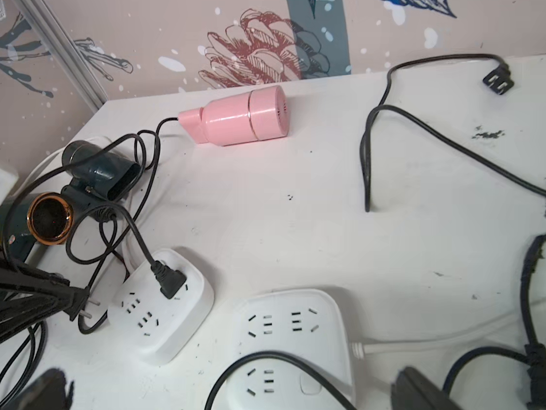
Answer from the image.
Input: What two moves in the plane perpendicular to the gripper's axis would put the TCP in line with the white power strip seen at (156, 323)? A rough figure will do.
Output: left: 8 centimeters and down: 16 centimeters
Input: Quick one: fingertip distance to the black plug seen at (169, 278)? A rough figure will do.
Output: ~26 centimeters
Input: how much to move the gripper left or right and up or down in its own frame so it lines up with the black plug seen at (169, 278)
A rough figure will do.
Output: left: 7 centimeters and down: 14 centimeters
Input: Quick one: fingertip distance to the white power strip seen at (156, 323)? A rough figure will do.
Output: ~25 centimeters
